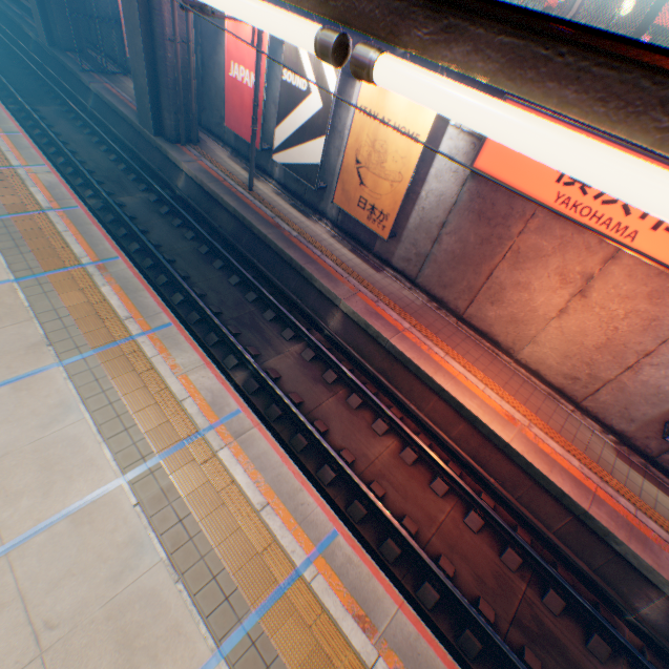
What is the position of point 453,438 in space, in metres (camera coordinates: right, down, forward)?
(3.25, 2.84, 9.21)

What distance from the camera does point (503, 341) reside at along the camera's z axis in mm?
10304

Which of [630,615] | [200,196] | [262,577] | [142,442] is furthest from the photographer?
[200,196]

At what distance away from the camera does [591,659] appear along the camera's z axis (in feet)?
21.9

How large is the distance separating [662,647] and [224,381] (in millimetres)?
10957

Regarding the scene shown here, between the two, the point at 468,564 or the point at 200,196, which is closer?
the point at 468,564

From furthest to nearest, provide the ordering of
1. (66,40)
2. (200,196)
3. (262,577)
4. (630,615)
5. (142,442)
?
(66,40) → (200,196) → (630,615) → (142,442) → (262,577)

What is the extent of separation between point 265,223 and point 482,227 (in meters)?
7.59

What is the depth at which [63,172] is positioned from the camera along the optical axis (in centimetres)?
1407

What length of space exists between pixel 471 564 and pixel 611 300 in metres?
6.90

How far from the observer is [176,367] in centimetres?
756

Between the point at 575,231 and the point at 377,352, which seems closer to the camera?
the point at 575,231

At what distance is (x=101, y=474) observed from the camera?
5750 mm

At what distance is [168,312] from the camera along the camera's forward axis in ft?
28.2

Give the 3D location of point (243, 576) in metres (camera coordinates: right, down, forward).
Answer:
(-1.43, 3.79, 5.28)

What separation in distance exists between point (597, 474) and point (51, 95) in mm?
30185

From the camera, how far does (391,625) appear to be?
531 centimetres

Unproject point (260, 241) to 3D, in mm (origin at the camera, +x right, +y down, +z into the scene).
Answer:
(-2756, -3514, 12607)

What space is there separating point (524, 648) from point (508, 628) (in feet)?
1.13

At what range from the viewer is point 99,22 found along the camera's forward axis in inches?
715

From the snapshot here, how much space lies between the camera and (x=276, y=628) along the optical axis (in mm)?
4953

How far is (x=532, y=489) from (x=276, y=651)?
6.72 m

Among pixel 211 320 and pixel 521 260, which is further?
pixel 211 320
